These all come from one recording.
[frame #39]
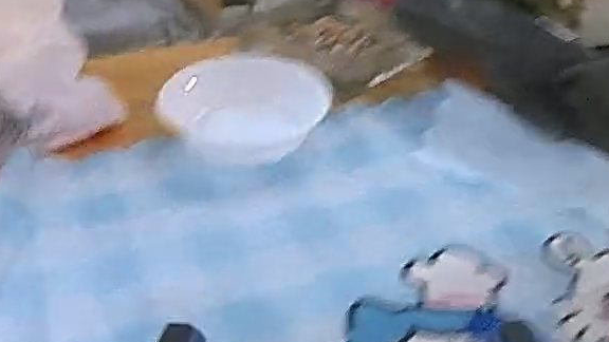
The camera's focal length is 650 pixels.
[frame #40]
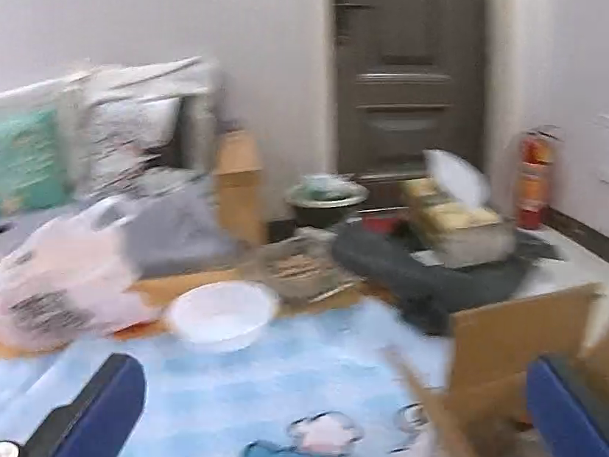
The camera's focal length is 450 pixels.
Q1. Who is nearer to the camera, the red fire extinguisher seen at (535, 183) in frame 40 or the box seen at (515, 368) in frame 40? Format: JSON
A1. {"answer": "box"}

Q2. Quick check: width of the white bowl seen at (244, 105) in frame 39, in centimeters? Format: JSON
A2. {"answer_cm": 13.9}

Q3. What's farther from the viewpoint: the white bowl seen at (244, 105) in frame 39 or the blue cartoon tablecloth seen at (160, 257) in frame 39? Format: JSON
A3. {"answer": "white bowl"}

